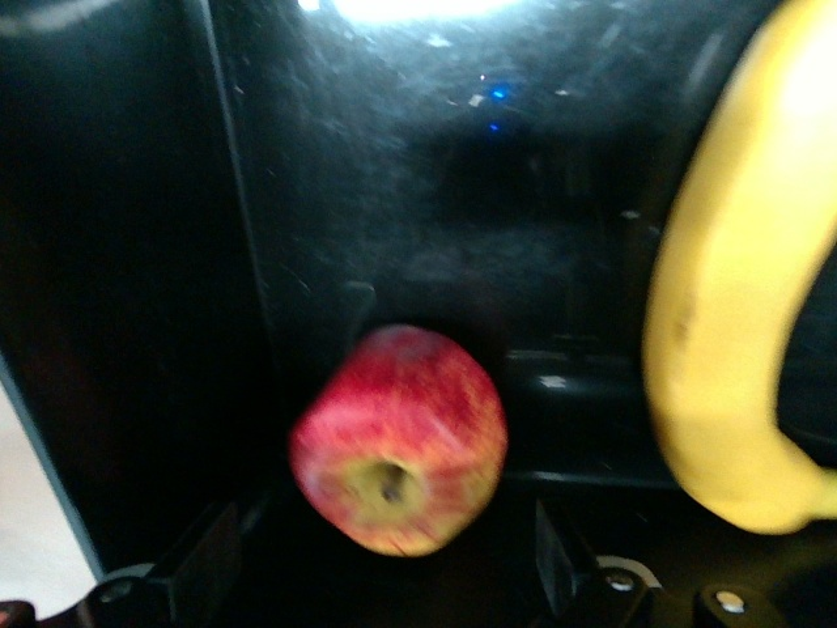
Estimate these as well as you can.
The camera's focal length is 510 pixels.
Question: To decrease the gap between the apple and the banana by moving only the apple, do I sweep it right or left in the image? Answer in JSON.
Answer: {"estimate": "right"}

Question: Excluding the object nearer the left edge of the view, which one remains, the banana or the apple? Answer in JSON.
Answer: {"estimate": "the banana"}

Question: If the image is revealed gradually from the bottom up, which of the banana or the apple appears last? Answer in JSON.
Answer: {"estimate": "the banana"}

